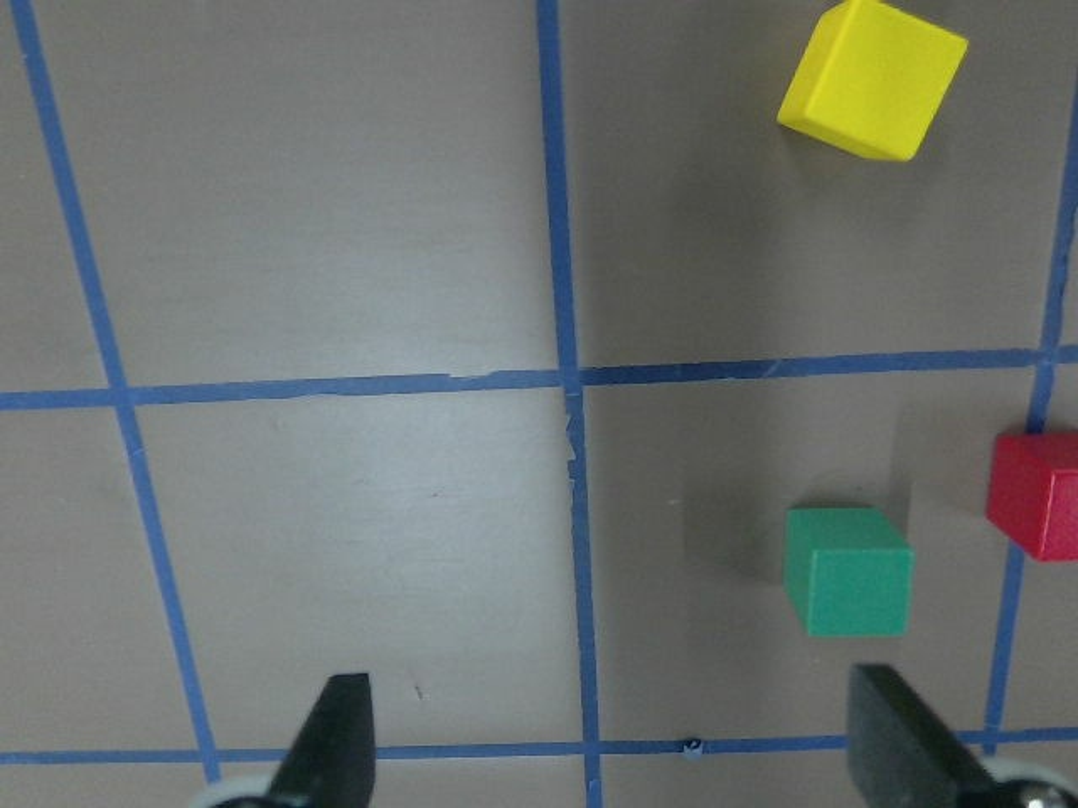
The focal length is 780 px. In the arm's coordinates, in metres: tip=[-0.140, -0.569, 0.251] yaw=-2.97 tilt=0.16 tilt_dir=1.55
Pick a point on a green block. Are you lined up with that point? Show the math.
Green block: pixel (848, 576)
Going straight down, the gripper lands at: (585, 385)
Offset right in the image ≈ 0.128 m
Offset up in the image ≈ -0.087 m
Image right, in the arm's axes = (cos(yaw), sin(yaw)) = (cos(-2.97), sin(-2.97)) = (-0.985, -0.171)
Image up, in the arm's axes = (-sin(yaw), cos(yaw)) = (0.171, -0.985)
Move = offset right · image right + offset up · image up = 0.128 · (-0.985, -0.171) + (-0.087) · (0.171, -0.985) = (-0.141, 0.064) m
Goal = tip + move = (-0.140, -0.569) + (-0.141, 0.064) = (-0.281, -0.505) m
Length of the move = √((-0.141)² + 0.064²) = 0.155 m
Lined up (within 0.02 m)? 0.155 ≥ 0.02, so no
